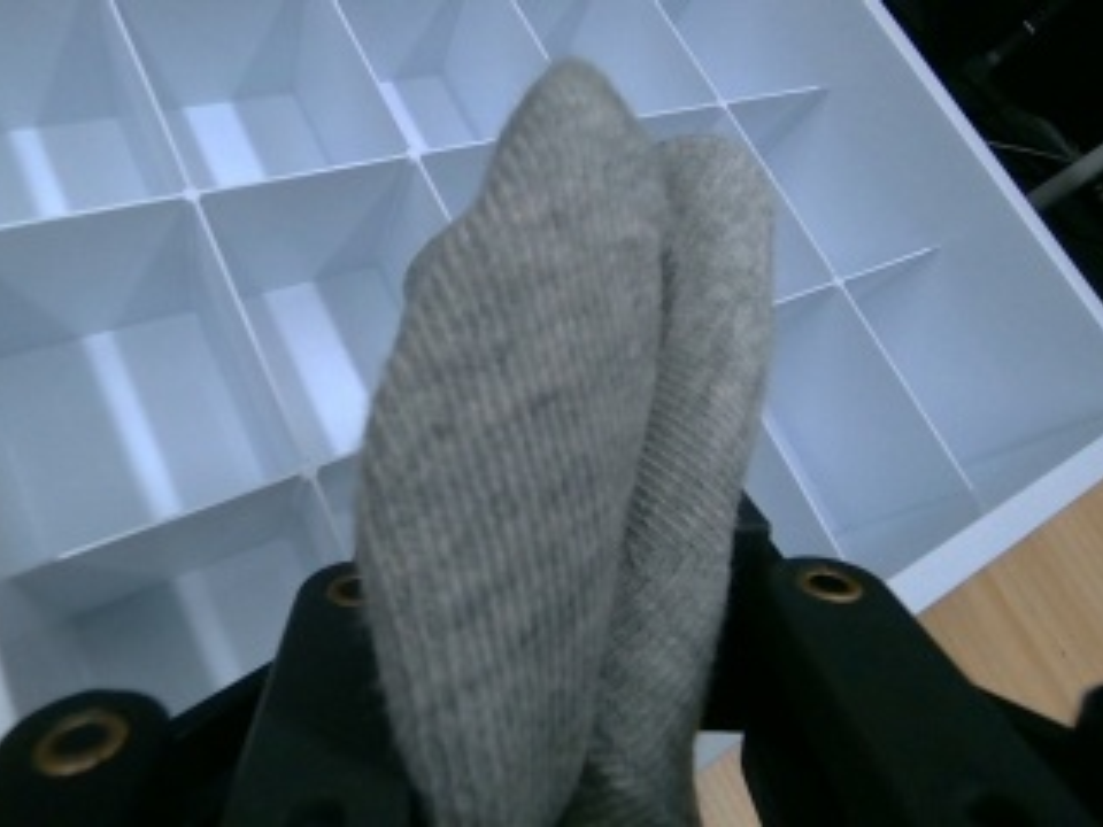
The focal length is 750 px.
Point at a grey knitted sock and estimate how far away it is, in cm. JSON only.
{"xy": [508, 422], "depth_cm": 5.6}
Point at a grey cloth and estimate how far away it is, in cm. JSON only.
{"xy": [542, 525], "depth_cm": 5.6}
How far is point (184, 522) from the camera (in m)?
0.152
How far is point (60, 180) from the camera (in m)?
0.224
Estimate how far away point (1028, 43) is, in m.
1.425
